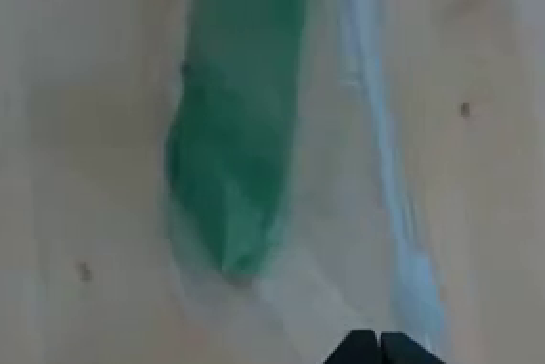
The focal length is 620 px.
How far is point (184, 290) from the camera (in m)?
0.236
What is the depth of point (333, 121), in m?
0.260
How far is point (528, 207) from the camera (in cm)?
27.5
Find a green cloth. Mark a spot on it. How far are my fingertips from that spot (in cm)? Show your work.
Where the fingertips would meet: at (379, 357), depth ≈ 10.9 cm
Green cloth: at (234, 123), depth ≈ 25.0 cm
Forward = object depth - fingertip depth = 25.0 - 10.9 = 14.1 cm
Right of the fingertips ≈ -4.5 cm
Down from the fingertips ≈ -7.0 cm
Straight-line distance = √(forward² + right² + down²) = √(14.1² + (-4.5)² + (-7.0)²) = 16.4 cm
